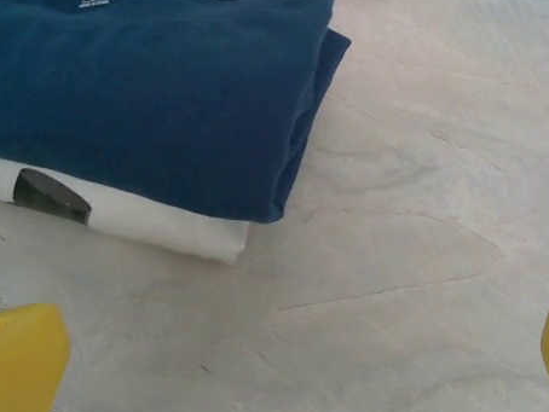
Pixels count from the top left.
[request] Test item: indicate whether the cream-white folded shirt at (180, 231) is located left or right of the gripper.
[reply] left
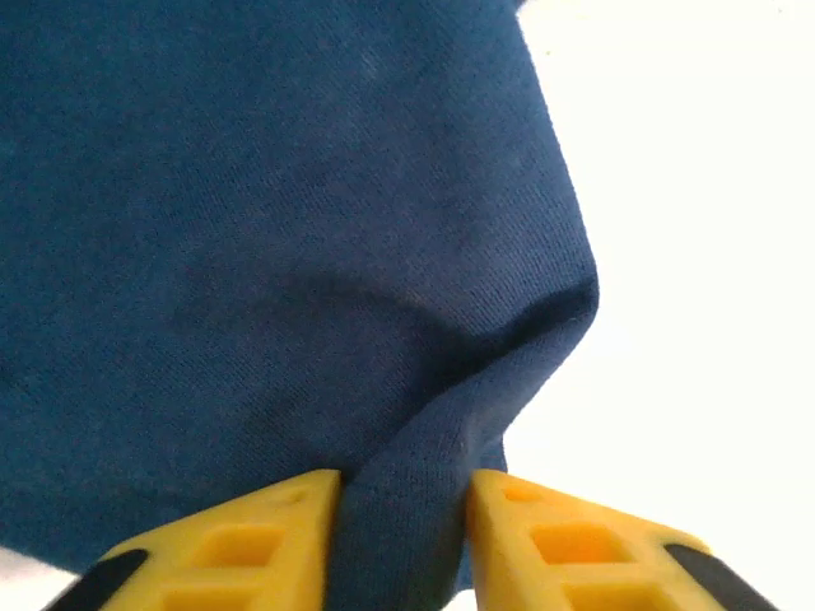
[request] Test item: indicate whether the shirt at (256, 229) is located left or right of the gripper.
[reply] left
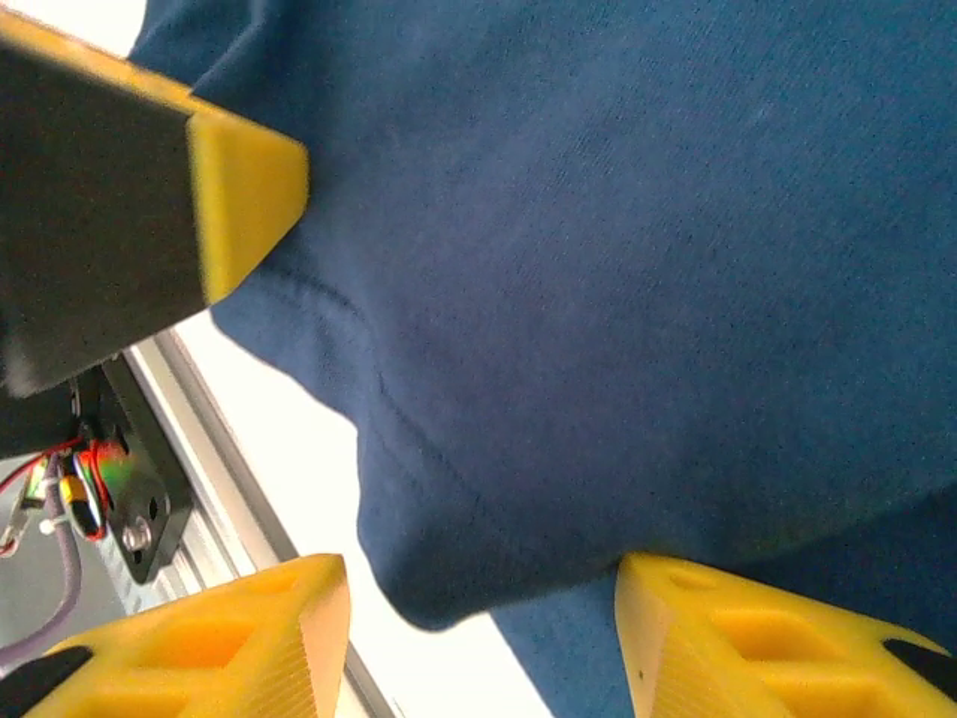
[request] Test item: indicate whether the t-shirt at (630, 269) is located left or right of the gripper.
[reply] right
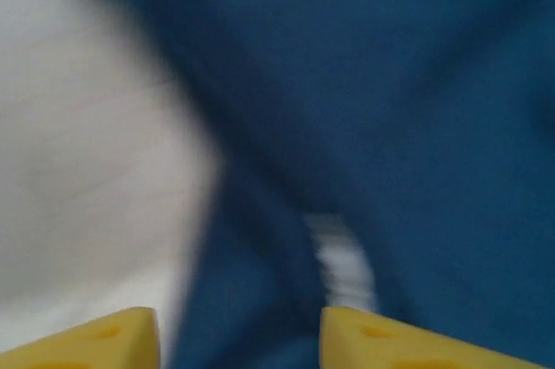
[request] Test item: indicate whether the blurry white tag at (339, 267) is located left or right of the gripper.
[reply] right
